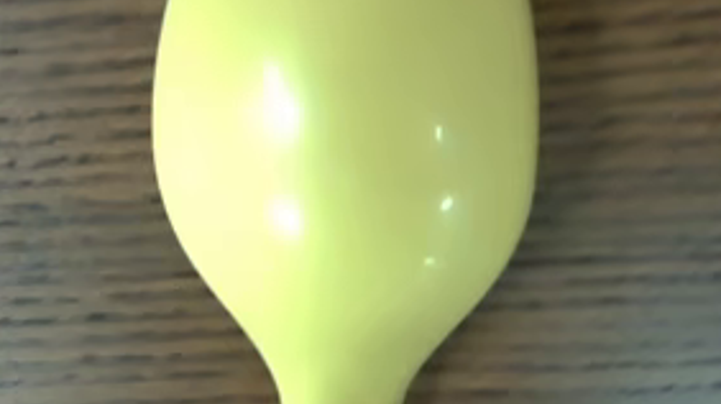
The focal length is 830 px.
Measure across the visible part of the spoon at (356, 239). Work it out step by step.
True span ~ 3.2 cm
Edges: (180, 239), (517, 239)
Apparent span = 517 - 180 = 337 px
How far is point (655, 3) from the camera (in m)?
0.08
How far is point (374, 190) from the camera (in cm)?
7.3
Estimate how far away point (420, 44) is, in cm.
7.0
